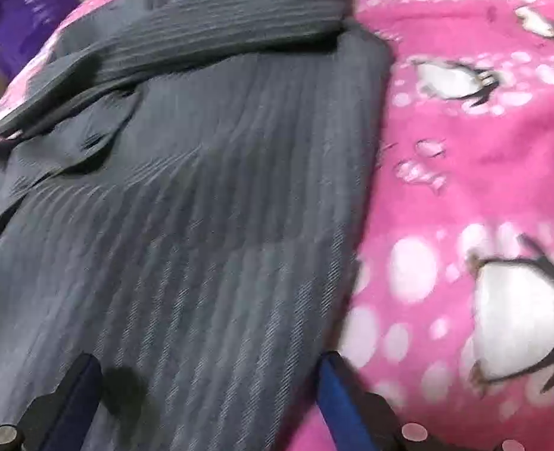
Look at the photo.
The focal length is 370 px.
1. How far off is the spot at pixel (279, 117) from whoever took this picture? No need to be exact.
Around 19 cm.
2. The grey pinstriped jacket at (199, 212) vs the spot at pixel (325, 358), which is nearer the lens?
Closer: the spot at pixel (325, 358)
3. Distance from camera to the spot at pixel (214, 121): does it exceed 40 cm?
no
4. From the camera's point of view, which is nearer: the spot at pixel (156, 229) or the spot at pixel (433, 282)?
The spot at pixel (433, 282) is nearer the lens.
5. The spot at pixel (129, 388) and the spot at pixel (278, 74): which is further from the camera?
the spot at pixel (278, 74)
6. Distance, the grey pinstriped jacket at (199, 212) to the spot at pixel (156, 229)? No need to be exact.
roughly 2 cm
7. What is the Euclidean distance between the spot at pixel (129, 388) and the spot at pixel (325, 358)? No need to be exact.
Best guess: 7 cm.
